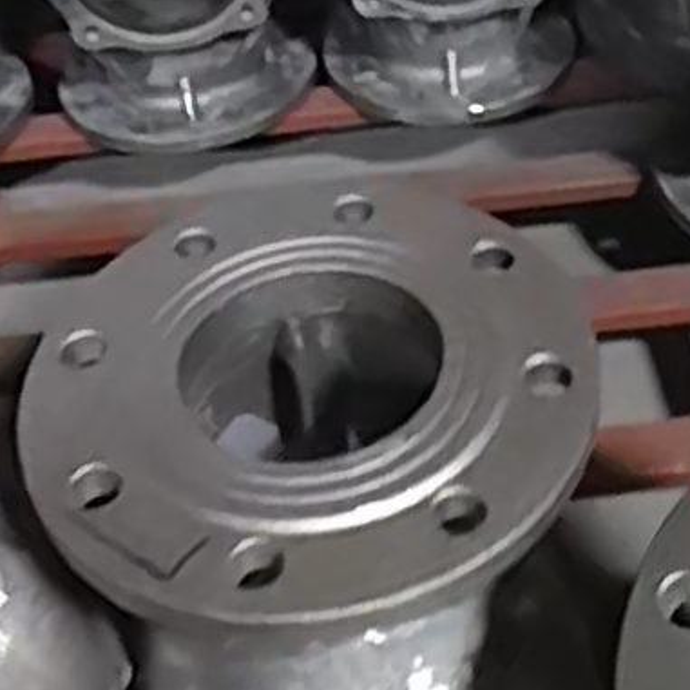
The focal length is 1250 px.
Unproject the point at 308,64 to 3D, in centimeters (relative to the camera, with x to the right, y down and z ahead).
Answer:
(-3.1, -24.0, 105.6)

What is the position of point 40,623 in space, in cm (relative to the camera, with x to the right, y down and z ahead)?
(-12.5, 11.4, 54.5)

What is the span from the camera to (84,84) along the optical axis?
1.07 meters

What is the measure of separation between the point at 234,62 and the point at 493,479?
0.65 metres

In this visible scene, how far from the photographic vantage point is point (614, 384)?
923 millimetres

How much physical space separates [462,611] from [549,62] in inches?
24.34

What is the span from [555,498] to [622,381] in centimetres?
51.6

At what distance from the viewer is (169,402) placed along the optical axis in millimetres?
484

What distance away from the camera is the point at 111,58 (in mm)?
969

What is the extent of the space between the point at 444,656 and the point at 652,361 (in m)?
0.49

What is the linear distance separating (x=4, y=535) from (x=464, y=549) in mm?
223

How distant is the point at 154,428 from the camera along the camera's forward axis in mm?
480

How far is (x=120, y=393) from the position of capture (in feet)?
1.57

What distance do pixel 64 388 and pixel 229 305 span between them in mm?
73

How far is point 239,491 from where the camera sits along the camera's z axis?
1.428ft

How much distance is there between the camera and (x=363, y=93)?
101.5 centimetres

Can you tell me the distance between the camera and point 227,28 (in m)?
0.93

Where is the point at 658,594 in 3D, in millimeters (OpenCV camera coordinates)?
(101, 80, 406)
